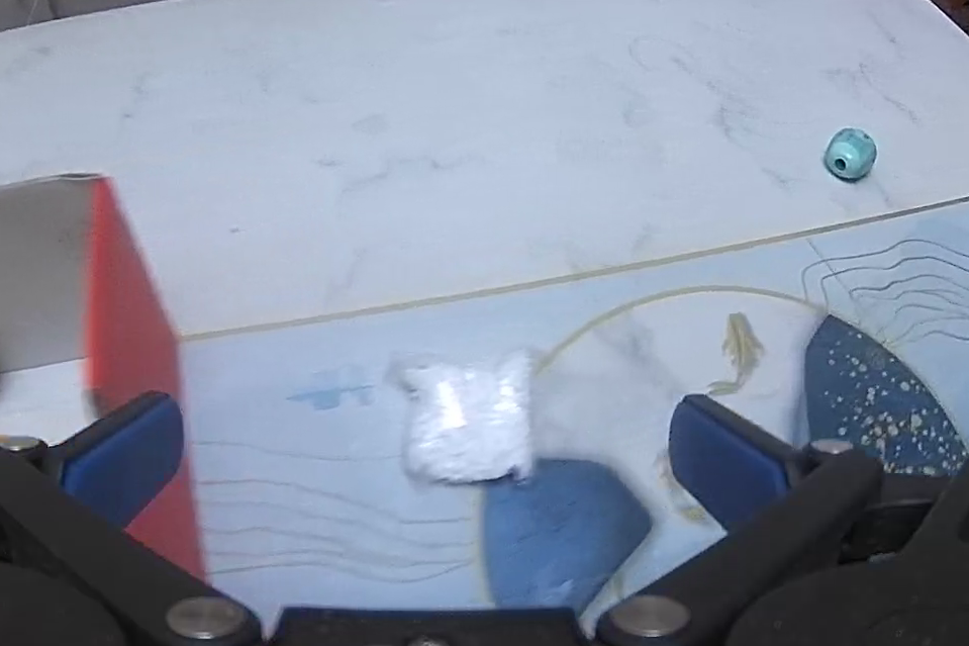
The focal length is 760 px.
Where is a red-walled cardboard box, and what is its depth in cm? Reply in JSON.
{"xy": [139, 335], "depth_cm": 25.9}
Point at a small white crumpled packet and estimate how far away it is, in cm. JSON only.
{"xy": [470, 431], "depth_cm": 28.9}
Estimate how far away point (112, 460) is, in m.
0.104
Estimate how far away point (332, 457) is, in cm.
29.7
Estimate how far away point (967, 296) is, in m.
0.350
